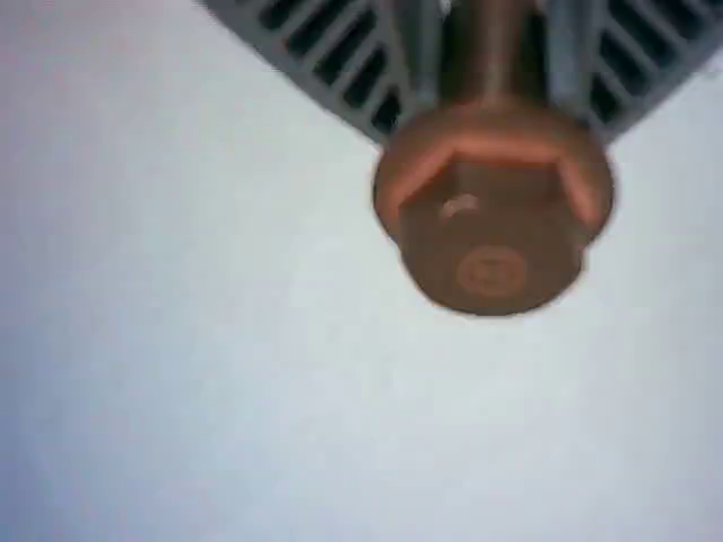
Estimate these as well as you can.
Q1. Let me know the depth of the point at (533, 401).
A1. 0.277 metres

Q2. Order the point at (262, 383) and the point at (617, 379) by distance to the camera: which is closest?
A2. The point at (617, 379)

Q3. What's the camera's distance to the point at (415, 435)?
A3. 0.292 metres

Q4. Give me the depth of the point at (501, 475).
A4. 0.279 metres

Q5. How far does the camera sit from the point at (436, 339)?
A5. 0.290 metres

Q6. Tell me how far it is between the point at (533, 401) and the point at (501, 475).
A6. 0.045 metres

